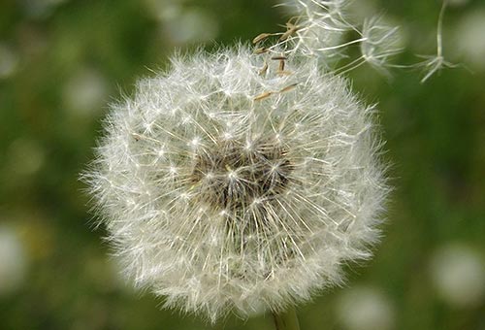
Operator: In the real world, how wide is the white dandelion seed near <239, 182>?
Robot: Around 43 mm across.
Operator: The white dandelion seed near <239, 182> is how far from the camera?
Robot: 197 mm from the camera.
